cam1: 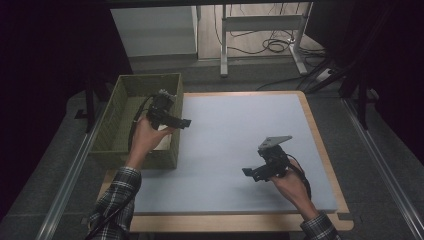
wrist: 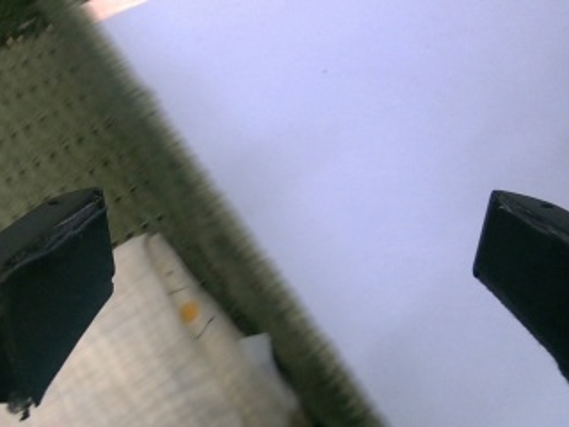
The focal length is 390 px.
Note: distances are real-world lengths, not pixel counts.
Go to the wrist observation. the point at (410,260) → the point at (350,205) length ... 5.2 centimetres
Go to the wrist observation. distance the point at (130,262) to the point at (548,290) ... 17.6 centimetres
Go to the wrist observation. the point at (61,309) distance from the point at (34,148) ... 21.9 centimetres
